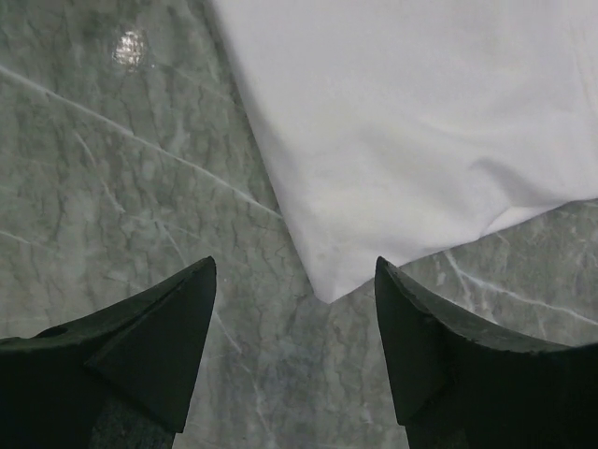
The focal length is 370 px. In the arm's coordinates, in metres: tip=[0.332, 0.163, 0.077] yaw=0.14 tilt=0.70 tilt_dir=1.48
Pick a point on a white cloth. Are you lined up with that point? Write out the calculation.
White cloth: at (420, 125)
Spot straight below the gripper: (277, 233)
Offset right in the image ≈ 0.072 m
Offset up in the image ≈ 0.059 m
Image right, in the arm's axes = (cos(yaw), sin(yaw)) = (cos(0.14), sin(0.14)) = (0.990, 0.140)
Image up, in the arm's axes = (-sin(yaw), cos(yaw)) = (-0.140, 0.990)
Move = offset right × image right + offset up × image up = 0.072 × (0.990, 0.140) + 0.059 × (-0.140, 0.990) = (0.063, 0.068) m
Target = tip + move = (0.332, 0.163) + (0.063, 0.068) = (0.395, 0.231) m
Distance to move = √(0.063² + 0.068²) = 0.093 m
Lined up (within 0.02 m)? 0.093 ≥ 0.02, so no
